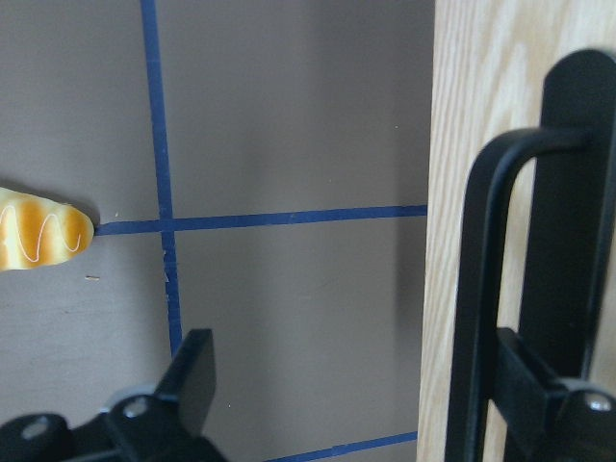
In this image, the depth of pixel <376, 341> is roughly 42 cm.
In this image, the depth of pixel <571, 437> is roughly 9 cm.
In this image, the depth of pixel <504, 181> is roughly 12 cm.
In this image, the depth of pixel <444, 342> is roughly 23 cm.
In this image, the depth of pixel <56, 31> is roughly 30 cm.
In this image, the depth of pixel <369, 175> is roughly 38 cm.
